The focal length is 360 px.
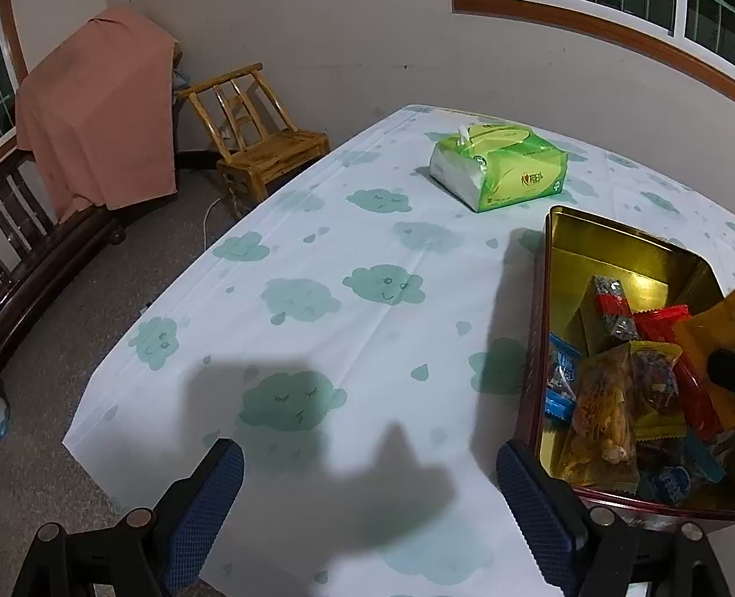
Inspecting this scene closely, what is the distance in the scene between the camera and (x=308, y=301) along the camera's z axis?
283 millimetres

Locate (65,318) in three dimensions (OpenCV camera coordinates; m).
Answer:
(-1.446, 0.037, 1.269)

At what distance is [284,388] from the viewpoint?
0.229 meters

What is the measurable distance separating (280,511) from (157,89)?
1.992 m

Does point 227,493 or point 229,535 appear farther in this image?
point 229,535

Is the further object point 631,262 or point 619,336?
point 631,262

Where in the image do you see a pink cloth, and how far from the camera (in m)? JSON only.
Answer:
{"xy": [99, 131], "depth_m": 1.229}

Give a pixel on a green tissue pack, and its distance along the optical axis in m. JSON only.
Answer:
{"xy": [500, 169], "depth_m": 0.332}

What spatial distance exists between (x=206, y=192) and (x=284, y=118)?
71.4 cm

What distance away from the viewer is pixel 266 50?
4.330 ft

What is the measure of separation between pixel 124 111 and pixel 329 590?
1982mm

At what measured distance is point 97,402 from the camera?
22.9cm

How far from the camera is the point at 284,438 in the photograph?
20.4cm

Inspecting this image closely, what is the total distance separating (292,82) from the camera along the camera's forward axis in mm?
1394

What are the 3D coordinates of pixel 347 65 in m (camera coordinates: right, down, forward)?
(-0.082, -0.956, 1.239)

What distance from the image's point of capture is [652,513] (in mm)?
106

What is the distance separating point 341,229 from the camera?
346 millimetres

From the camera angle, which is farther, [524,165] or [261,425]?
[524,165]

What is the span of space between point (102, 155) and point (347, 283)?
178.4 centimetres

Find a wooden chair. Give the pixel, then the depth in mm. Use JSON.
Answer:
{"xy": [256, 125], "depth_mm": 1391}

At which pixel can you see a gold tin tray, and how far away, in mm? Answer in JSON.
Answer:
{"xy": [605, 236], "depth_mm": 266}
